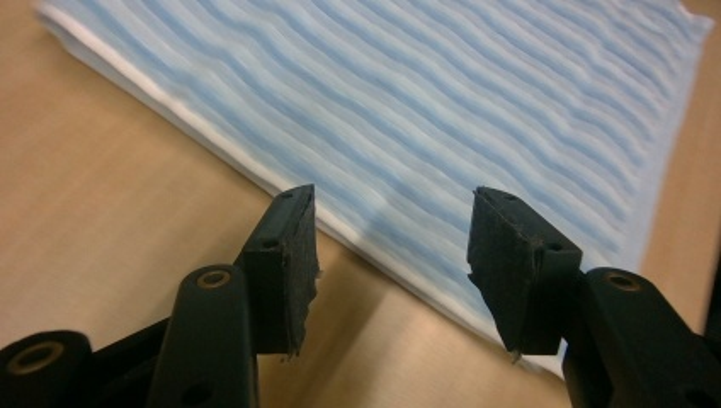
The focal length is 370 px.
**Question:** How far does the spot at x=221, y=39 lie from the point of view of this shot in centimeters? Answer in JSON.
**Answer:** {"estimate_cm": 16.7}

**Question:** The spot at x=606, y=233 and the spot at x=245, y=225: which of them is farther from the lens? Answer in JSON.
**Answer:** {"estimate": "spot at x=606, y=233"}

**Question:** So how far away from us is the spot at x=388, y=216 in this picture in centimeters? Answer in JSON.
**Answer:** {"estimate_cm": 15.3}

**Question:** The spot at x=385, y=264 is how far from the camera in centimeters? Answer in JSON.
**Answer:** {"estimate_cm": 14.5}

